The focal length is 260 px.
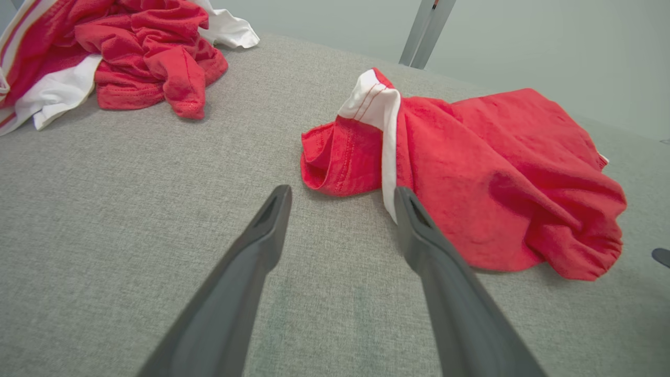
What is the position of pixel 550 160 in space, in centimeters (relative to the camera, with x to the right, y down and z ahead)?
(16.1, -1.4, 18.5)

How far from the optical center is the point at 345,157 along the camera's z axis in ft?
0.611

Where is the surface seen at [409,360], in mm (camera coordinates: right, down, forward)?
(45, 107, 148)

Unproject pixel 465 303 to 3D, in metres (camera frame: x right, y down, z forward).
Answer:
(0.032, 0.030, 0.061)

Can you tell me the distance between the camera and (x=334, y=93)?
0.292m

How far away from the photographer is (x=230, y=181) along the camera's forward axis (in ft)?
0.636

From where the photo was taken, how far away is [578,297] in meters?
0.186

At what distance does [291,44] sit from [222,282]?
383mm

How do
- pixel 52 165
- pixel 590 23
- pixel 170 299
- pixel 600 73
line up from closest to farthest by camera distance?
pixel 170 299, pixel 52 165, pixel 590 23, pixel 600 73

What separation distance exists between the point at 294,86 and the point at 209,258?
0.665 feet

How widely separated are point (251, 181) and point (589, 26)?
888 millimetres

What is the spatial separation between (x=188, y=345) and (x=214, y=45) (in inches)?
14.33

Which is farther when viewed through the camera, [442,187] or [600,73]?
[600,73]

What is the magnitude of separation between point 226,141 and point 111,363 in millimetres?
161

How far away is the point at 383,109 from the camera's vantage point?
6.71 inches

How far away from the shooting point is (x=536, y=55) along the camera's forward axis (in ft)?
2.157

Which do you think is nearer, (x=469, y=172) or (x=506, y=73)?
(x=469, y=172)

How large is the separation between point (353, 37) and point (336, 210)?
622 millimetres

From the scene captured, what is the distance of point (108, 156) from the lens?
192mm

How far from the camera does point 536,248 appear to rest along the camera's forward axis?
0.192 metres

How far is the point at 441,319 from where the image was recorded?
0.210 feet

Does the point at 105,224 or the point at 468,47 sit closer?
the point at 105,224

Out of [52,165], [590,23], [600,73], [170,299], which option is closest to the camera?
[170,299]
